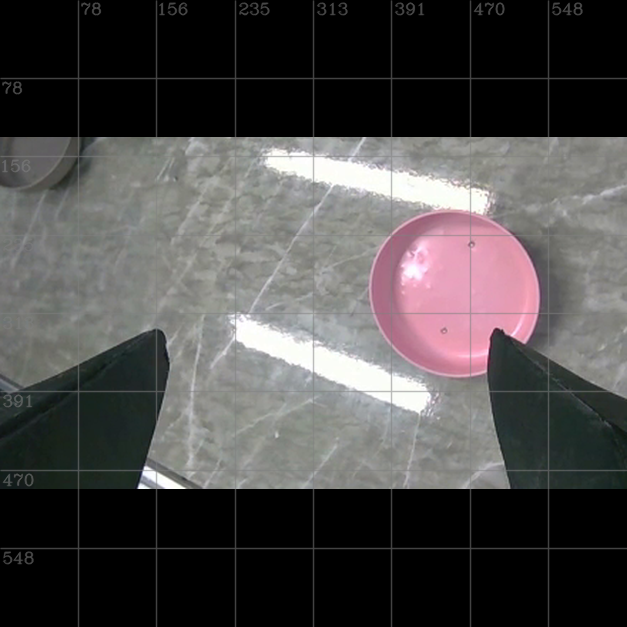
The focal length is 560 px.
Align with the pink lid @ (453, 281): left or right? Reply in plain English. The pink lid @ (453, 281) is positioned to the gripper's right.
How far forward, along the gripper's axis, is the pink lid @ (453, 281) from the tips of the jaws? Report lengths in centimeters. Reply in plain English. The remaining forward travel before the fingers are even with the pink lid @ (453, 281) is 16.3 cm.
